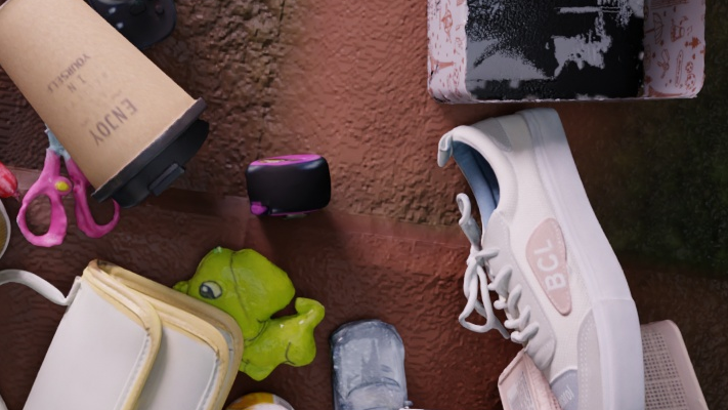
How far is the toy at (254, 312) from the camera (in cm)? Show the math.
Opposite edges: (206, 254), (309, 364)
Real span ~ 10.4 cm
Span in the image = sqrt((309 - 206)**2 + (364 - 254)**2) = 151 px
Focal length ~ 940 px
Depth = focal length * real span / span in the image = 940 * 10.4 / 151 = 64.7 cm
